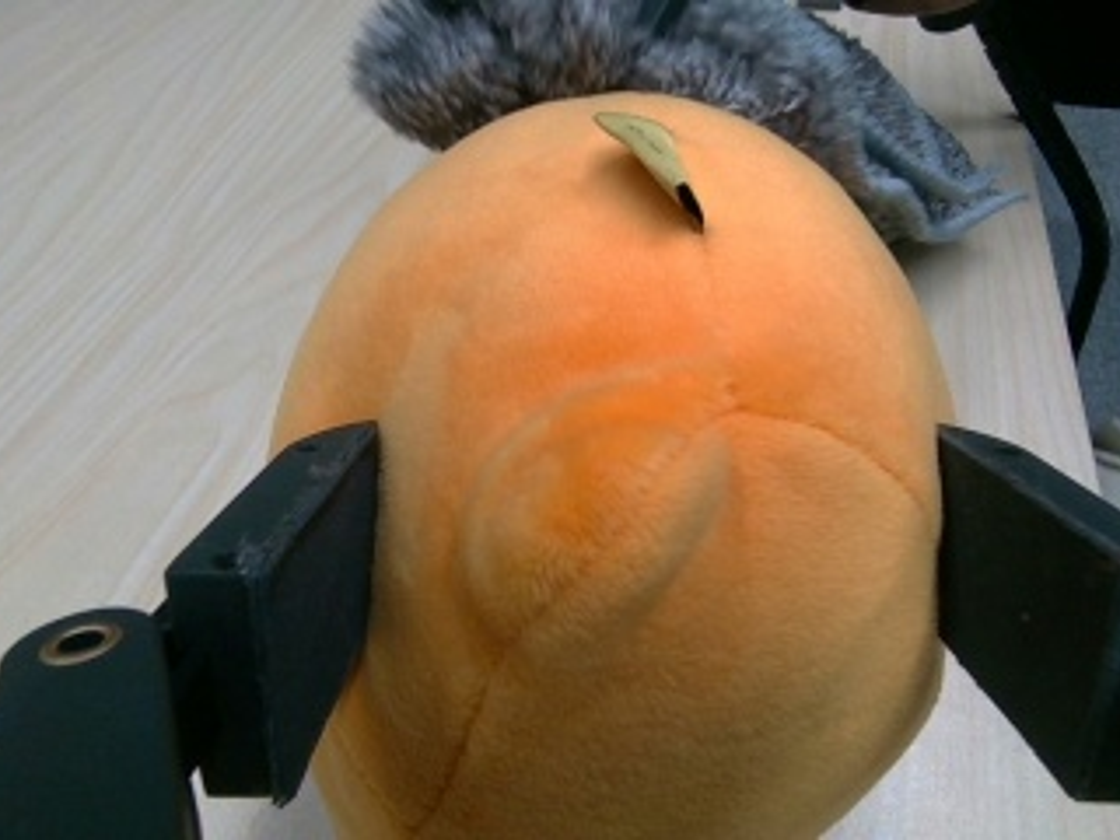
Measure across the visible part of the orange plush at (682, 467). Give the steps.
Real size ~ 6.2 cm
Edge pixels: (386, 467), (932, 467)
Size in the image = 932 - 386 = 546 px
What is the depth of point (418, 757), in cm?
8.2
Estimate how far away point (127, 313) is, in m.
0.24
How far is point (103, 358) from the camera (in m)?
0.23
